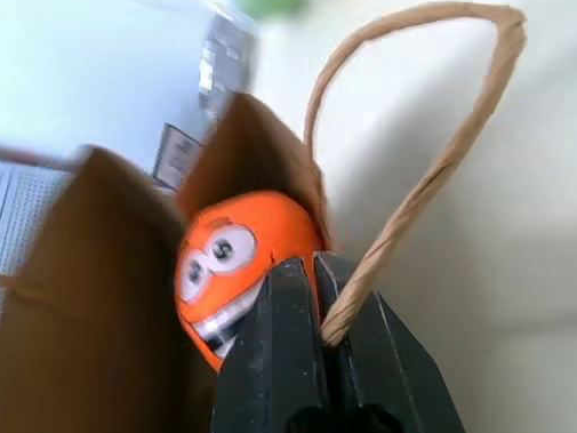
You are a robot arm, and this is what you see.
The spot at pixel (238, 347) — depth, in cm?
6.7 cm
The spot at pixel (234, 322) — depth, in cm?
13.0 cm
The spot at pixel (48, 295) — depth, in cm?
14.0 cm
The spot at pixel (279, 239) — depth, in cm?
13.7 cm
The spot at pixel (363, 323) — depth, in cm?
6.8 cm
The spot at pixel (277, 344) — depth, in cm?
6.4 cm
